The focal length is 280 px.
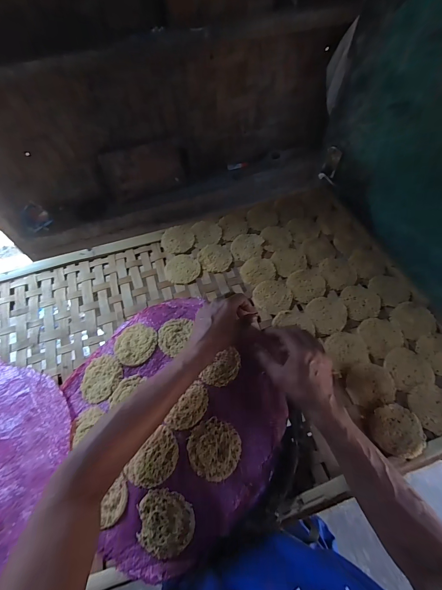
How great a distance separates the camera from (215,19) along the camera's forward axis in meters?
0.659

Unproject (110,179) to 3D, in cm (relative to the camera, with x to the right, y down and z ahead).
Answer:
(-33.9, -35.2, 86.0)

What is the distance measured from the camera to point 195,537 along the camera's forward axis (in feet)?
1.203

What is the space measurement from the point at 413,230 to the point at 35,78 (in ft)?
3.021

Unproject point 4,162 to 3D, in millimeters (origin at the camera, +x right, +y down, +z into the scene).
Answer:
(-575, -351, 744)

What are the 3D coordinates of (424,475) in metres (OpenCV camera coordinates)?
(0.835, 0.738, 1.149)

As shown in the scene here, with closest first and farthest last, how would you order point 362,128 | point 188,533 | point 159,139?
1. point 188,533
2. point 362,128
3. point 159,139

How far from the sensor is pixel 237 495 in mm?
390

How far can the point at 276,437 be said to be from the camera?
0.430m

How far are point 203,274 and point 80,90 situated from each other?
1.813 ft

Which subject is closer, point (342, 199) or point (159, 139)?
point (342, 199)

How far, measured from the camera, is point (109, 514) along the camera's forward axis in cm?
38.4

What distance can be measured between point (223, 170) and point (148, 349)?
0.715 m

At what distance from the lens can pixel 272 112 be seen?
34.83 inches

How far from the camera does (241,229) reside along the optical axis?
68.4 cm

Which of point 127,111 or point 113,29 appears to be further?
point 127,111

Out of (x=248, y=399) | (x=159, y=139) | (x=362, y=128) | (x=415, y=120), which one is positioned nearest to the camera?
(x=248, y=399)

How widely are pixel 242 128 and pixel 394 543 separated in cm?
99.7

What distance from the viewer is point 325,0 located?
0.697 metres

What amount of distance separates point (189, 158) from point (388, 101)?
0.556 meters

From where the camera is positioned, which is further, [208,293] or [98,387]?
[208,293]

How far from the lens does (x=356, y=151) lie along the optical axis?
25.24 inches

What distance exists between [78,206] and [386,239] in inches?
35.72
